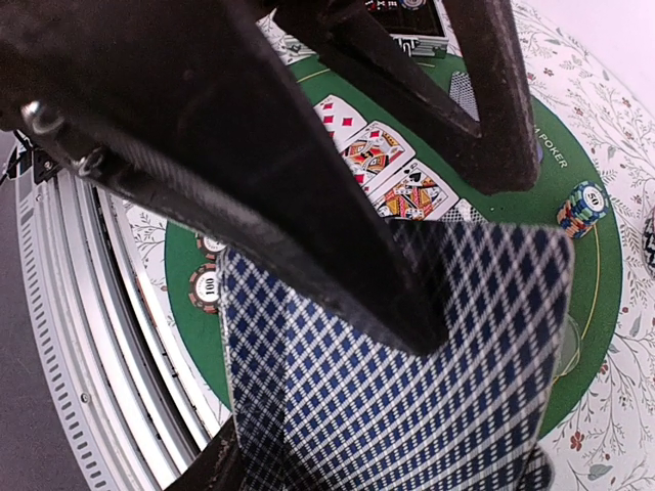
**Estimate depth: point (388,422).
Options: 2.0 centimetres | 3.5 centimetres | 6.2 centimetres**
6.2 centimetres

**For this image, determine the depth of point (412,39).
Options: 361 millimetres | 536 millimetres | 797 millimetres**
361 millimetres

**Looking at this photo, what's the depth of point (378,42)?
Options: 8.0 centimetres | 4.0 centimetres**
8.0 centimetres

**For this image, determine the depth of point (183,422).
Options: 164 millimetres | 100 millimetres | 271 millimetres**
271 millimetres

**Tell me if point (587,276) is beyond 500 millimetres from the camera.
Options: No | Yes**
No

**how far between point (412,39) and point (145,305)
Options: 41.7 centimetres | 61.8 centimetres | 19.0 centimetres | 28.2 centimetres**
41.7 centimetres

